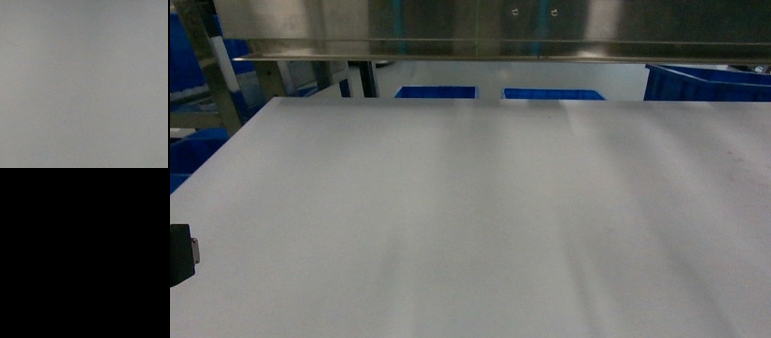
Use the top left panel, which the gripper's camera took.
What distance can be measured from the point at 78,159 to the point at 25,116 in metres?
0.08

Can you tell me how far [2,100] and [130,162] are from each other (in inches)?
6.19

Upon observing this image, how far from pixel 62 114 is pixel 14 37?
0.15 m

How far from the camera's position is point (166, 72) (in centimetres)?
37.5

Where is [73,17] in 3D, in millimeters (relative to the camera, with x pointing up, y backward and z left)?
(94, -455, 16)

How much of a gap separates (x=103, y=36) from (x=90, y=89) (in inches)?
3.84

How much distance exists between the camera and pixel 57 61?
15.39 inches

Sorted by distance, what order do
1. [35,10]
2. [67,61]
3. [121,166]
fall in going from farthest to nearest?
[35,10] > [67,61] > [121,166]

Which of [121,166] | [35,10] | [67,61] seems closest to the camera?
[121,166]

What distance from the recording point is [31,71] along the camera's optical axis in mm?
379

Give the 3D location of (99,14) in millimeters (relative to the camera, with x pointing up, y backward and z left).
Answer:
(98, -460, -21)

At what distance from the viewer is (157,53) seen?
0.40 metres

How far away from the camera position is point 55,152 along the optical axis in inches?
11.67

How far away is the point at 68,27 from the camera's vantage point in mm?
440

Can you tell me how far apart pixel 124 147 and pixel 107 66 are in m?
0.12

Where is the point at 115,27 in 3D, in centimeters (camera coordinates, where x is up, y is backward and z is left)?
(7.5, -43.8, -4.1)

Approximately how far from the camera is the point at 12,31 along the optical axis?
434 mm

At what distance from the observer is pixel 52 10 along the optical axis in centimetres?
46.9

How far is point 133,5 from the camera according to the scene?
1.552 ft

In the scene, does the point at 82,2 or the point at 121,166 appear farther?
the point at 82,2

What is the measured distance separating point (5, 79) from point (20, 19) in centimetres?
12.3

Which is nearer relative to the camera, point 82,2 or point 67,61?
point 67,61
